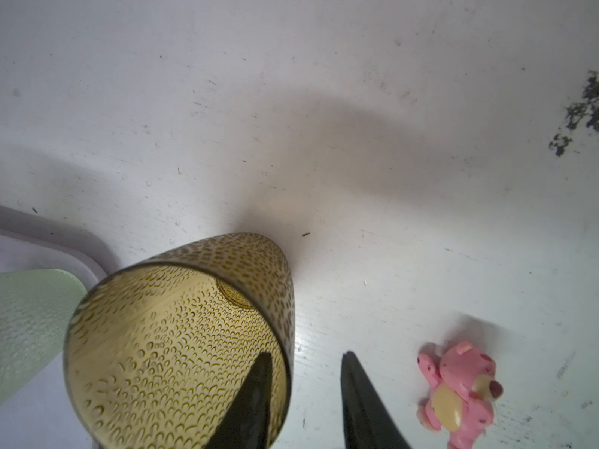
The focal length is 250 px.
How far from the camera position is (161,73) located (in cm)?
15.8

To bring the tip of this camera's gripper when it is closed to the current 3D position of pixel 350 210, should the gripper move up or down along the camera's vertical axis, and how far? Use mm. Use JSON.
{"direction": "up", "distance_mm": 58}

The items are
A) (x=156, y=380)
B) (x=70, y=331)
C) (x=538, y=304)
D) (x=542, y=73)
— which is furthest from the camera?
(x=538, y=304)

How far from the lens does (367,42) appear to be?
5.80 inches

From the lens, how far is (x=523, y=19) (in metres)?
0.139

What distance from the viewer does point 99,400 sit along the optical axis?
9.6cm

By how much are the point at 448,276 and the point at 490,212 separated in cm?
4.7

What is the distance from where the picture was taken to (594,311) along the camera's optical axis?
0.162 m

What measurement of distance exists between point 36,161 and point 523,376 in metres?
0.364

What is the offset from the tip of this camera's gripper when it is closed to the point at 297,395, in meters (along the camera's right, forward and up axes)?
(-0.003, 0.099, -0.073)

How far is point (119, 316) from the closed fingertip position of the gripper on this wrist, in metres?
0.074

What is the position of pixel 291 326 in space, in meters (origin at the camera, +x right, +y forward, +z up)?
(-0.003, 0.097, -0.037)

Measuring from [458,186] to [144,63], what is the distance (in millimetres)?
210

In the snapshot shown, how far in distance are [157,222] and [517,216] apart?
0.776 ft

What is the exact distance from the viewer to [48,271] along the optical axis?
17.7 centimetres

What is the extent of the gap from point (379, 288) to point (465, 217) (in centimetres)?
7.1

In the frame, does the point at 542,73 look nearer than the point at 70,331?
No

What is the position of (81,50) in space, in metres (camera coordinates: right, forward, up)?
(-0.136, 0.160, 0.102)

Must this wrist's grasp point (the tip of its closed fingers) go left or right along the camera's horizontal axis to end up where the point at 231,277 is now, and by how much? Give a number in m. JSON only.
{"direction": "left", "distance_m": 0.023}

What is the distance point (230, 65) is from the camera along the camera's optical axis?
155 mm

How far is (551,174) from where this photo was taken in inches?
5.96

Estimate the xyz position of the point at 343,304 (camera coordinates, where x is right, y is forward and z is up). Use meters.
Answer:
(0.031, 0.176, -0.052)

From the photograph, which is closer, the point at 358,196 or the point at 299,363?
the point at 358,196

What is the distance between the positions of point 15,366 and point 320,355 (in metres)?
0.172

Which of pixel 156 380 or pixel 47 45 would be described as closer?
pixel 156 380

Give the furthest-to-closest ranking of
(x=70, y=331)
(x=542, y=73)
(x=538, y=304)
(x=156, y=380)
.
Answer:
(x=538, y=304) → (x=542, y=73) → (x=156, y=380) → (x=70, y=331)

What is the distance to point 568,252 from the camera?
0.158 m
